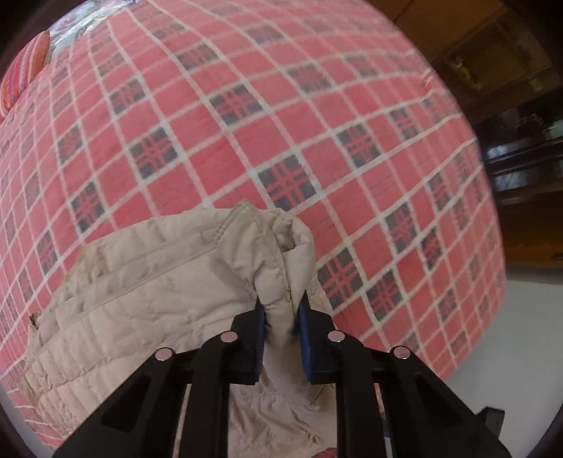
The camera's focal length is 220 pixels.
Estimate depth: the beige quilted jacket located at column 148, row 282. Roughly is fine. Tell me briefly.
Answer: The beige quilted jacket located at column 148, row 282 sits about 5 inches away.
Determine the additional camera distance of the red plaid blanket located at column 317, row 106 over the point at column 272, row 308. Roughly is fine. Tell me briefly.
Answer: Roughly 3 inches.
Looking at this photo, would you say the point at column 369, row 125 is nearer to the camera than the point at column 163, row 321? True or false?
Answer: false
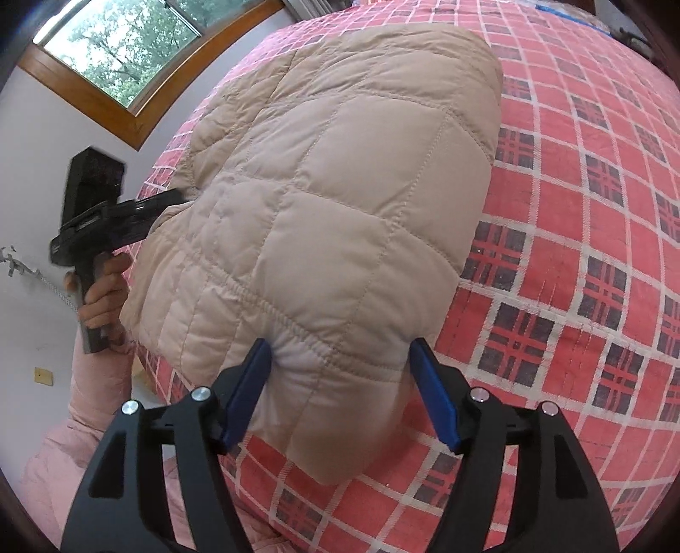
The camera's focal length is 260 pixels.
Estimate depth: the point at column 372, row 468. Roughly is fine. Tell me briefly.
Answer: The point at column 372, row 468 sits about 6 inches away.
Looking at this photo, would you say the point at column 430, row 469 is nearer to the camera than the point at column 374, row 394? True or false?
Answer: false
